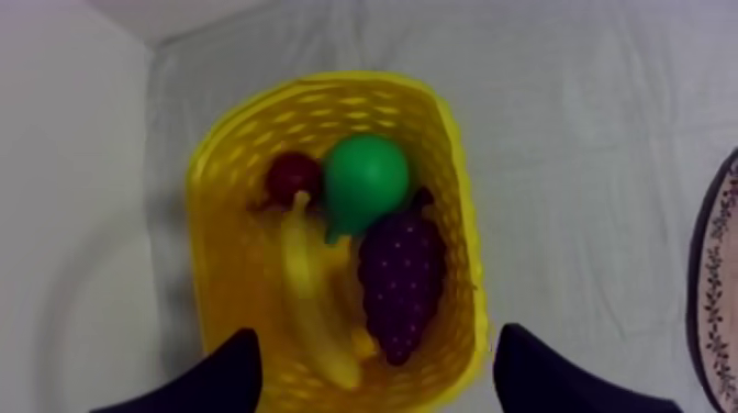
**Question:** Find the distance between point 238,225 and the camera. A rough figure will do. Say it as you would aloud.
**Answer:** Thirty-two centimetres.

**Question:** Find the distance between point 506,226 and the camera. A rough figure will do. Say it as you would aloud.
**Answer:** Thirty-five centimetres.

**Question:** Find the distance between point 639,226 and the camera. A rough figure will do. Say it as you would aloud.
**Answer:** Thirty-two centimetres.

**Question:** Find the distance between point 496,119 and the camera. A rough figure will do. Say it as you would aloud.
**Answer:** Thirty-six centimetres.

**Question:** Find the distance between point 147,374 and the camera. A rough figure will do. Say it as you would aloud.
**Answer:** Thirty-six centimetres.

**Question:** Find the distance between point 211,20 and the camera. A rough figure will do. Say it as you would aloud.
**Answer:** Forty-two centimetres.

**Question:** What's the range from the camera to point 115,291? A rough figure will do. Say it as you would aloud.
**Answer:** Thirty-four centimetres.

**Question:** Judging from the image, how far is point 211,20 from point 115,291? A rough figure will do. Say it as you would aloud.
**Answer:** Thirty-one centimetres.

